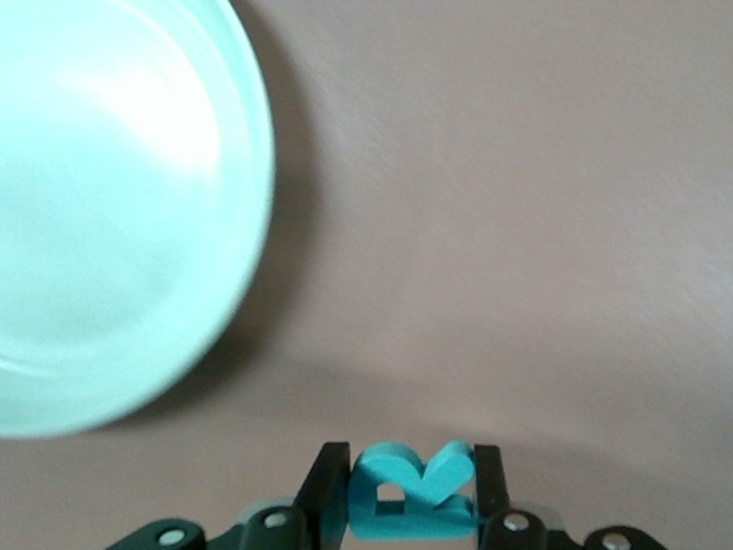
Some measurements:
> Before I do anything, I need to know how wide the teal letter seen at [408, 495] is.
I'd estimate 1.1 in.
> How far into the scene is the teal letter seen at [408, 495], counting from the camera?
The teal letter seen at [408, 495] sits about 5.8 in away.
